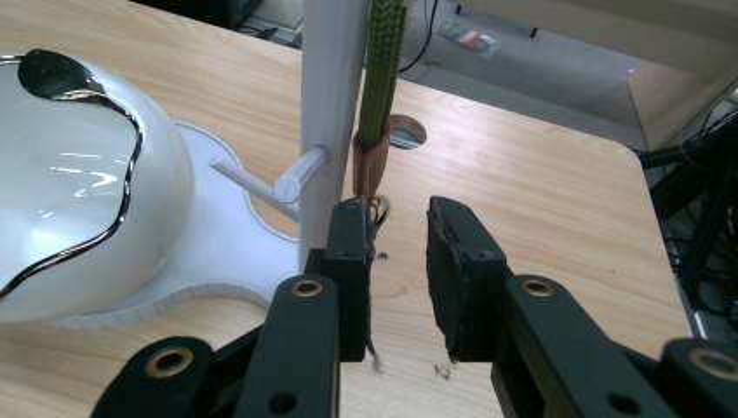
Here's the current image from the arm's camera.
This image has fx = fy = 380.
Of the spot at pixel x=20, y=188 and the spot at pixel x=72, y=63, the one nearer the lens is the spot at pixel x=72, y=63.
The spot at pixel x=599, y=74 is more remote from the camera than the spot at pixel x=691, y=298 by 75.0 cm.
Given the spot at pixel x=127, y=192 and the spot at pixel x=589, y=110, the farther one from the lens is the spot at pixel x=589, y=110.
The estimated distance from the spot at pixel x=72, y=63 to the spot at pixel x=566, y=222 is 35.6 cm.
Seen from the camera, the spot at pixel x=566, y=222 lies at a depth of 32.8 cm.
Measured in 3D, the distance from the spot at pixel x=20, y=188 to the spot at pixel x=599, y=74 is 219.2 cm.
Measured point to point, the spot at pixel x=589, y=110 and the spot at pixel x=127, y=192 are 185.1 cm apart.
